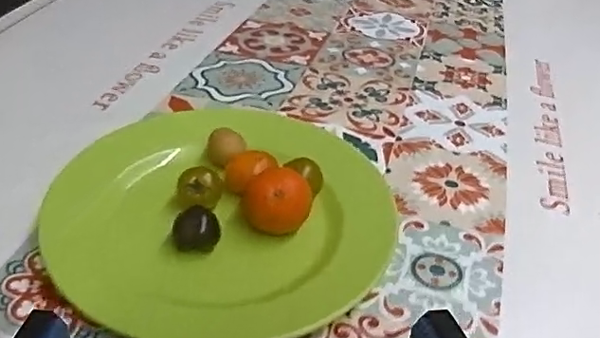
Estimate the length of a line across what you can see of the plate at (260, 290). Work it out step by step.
Physical span ≈ 21.4 cm
Edges: (38, 230), (396, 230)
Span in pixels = 396 - 38 = 358 px
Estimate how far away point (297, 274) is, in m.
0.33
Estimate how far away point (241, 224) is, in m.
0.36
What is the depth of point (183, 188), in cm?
36.4
